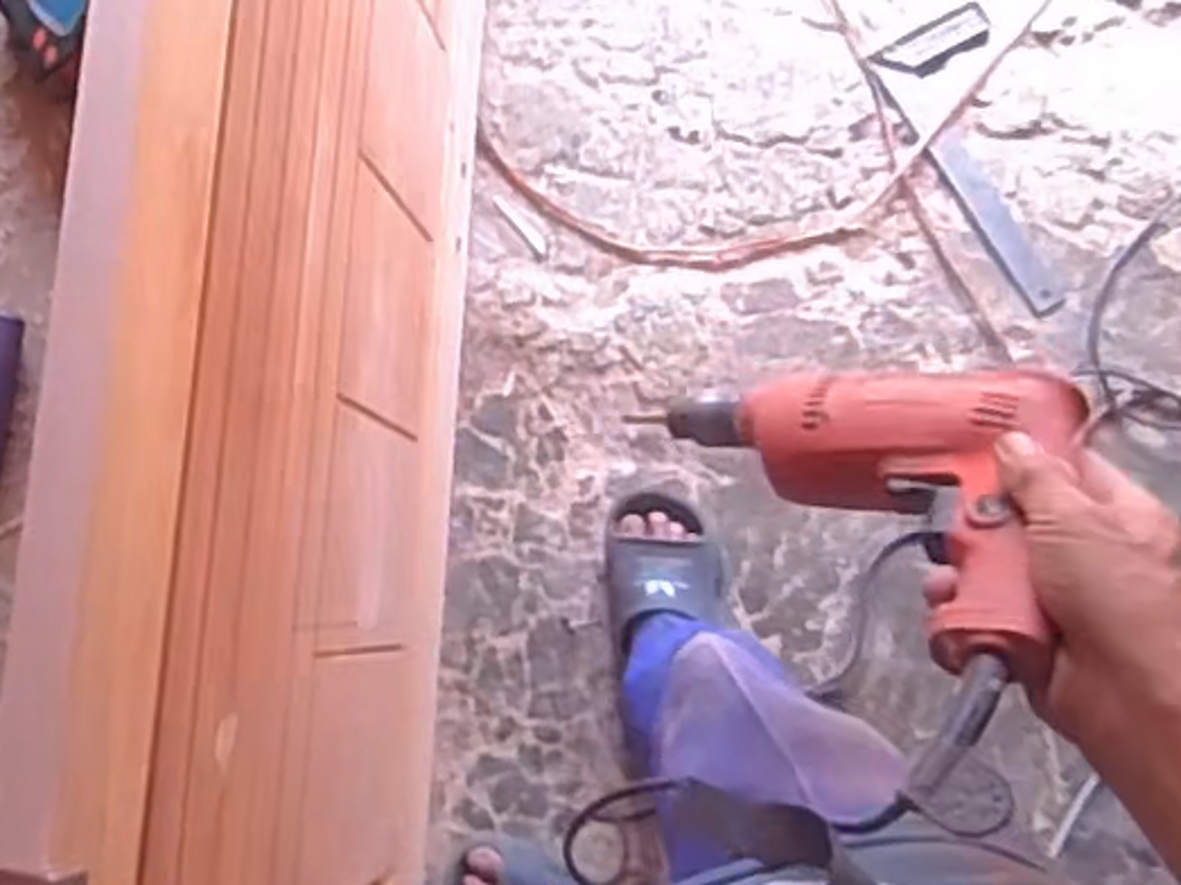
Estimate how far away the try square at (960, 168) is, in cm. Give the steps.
Endpoints: (917, 25), (1062, 305)
Real size: about 36.0 cm
Apparent size = sqrt((1062 - 917)^2 + (305 - 25)^2) = 315 px
Focal length: about 1300 px
Distance from the camera = focal length * real size / apparent size = 1300 * 36.0 / 315 = 148.6 cm
